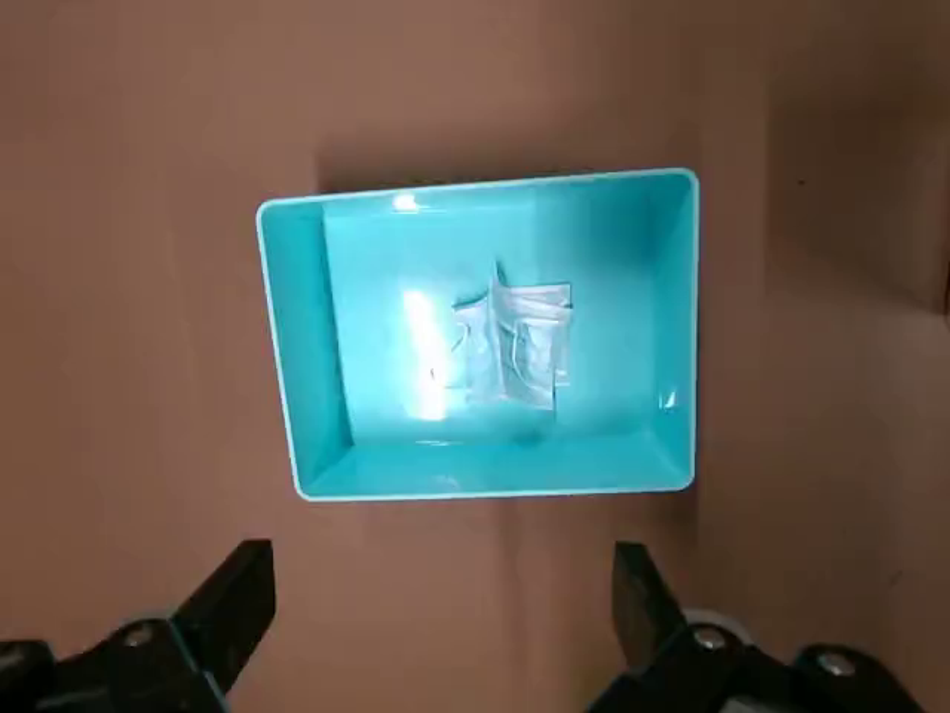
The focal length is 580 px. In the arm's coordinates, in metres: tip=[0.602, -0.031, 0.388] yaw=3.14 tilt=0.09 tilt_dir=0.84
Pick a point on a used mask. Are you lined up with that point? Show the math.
Used mask: at (515, 348)
Going straight down, the gripper lands at: (499, 339)
Offset right in the picture ~ 0.015 m
Offset up in the picture ~ -0.008 m
Picture right, in the arm's axes = (cos(yaw), sin(yaw)) = (cos(3.14), sin(3.14)) = (-1.000, 0.002)
Picture up, in the arm's axes = (-sin(yaw), cos(yaw)) = (-0.002, -1.000)
Move = offset right * picture right + offset up * picture up = 0.015 * (-1.000, 0.002) + (-0.008) * (-0.002, -1.000) = (-0.015, 0.008) m
Target = tip + move = (0.602, -0.031) + (-0.015, 0.008) = (0.587, -0.023) m
Length of the move = sqrt((-0.015)**2 + 0.008**2) = 0.017 m
Lined up (within 0.02 m)? 0.017 < 0.02, so yes
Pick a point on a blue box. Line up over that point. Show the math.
Blue box: at (303, 348)
Going straight down, the gripper lands at: (499, 339)
Offset right in the picture ~ -0.164 m
Offset up in the picture ~ 0.002 m
Picture right, in the arm's axes = (cos(yaw), sin(yaw)) = (cos(3.14), sin(3.14)) = (-1.000, 0.002)
Picture up, in the arm's axes = (-sin(yaw), cos(yaw)) = (-0.002, -1.000)
Move = offset right * picture right + offset up * picture up = -0.164 * (-1.000, 0.002) + 0.002 * (-0.002, -1.000) = (0.164, -0.002) m
Target = tip + move = (0.602, -0.031) + (0.164, -0.002) = (0.766, -0.033) m
Length of the move = sqrt(0.164**2 + (-0.002)**2) = 0.164 m
Lined up to begin with (within 0.02 m)? 0.164 >= 0.02, so no
